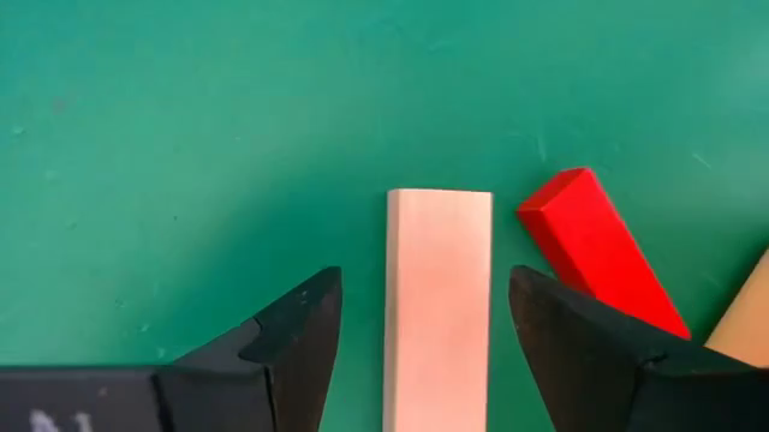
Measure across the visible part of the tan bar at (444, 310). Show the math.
True span ≈ 3.1 cm
Edge pixels: (386, 309), (489, 312)
Span in the image = √((489 - 386)² + (312 - 309)²) = 103 px
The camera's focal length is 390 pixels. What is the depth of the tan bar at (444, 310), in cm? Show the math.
Depth = focal length × true span / span in the image = 390 × 3.1 / 103 = 11.7 cm
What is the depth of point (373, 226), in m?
0.120
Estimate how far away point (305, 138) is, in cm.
11.4
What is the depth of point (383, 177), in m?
0.120
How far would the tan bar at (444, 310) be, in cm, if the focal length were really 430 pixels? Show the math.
Depth = focal length × true span / span in the image = 430 × 3.1 / 103 = 12.9 cm
